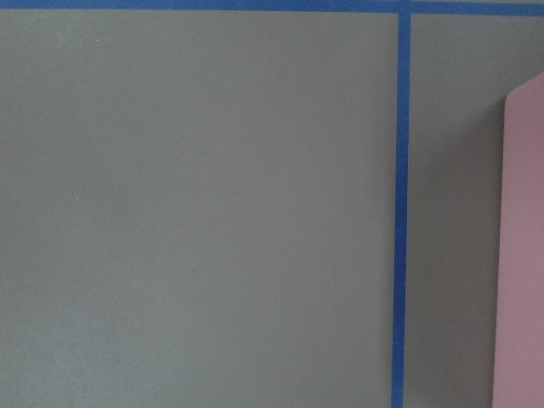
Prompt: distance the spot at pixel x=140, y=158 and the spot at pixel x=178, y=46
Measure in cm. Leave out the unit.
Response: 9.4

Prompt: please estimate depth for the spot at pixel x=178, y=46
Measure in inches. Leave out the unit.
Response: 12.3

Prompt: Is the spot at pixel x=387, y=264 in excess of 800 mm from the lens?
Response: no

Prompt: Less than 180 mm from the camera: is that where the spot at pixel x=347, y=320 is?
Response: no

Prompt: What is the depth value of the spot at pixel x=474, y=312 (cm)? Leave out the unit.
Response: 32.3

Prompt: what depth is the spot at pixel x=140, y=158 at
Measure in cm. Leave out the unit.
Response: 31.7

